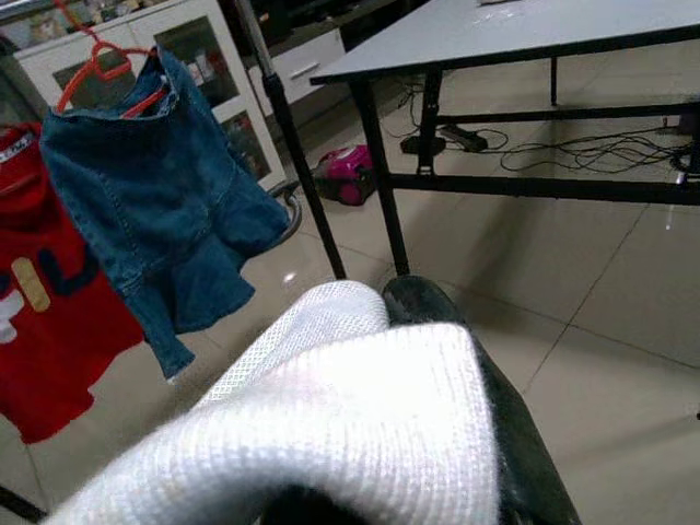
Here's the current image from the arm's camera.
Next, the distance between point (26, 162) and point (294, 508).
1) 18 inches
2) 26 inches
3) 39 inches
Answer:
2
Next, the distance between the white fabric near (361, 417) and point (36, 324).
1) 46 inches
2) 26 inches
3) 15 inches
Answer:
2
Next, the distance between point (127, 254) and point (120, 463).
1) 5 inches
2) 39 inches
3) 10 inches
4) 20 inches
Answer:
4
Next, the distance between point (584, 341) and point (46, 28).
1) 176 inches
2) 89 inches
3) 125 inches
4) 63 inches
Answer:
4
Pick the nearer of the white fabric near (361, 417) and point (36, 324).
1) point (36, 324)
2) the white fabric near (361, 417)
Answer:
2
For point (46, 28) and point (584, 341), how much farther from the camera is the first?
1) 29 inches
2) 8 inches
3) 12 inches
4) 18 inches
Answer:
3
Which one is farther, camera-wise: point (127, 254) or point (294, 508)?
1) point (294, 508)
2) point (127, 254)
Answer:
2
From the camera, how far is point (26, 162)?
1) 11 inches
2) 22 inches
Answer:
2
